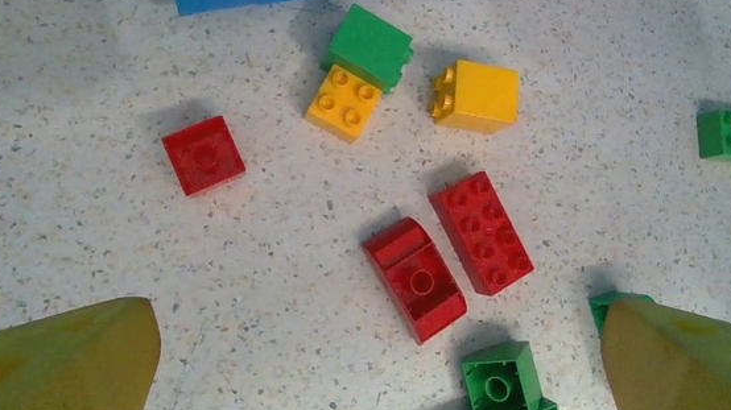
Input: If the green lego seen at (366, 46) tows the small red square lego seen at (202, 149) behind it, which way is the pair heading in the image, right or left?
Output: Right
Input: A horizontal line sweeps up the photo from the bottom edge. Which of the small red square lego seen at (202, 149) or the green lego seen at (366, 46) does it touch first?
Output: The small red square lego
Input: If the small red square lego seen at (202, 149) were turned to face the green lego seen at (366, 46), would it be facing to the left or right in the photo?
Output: Right
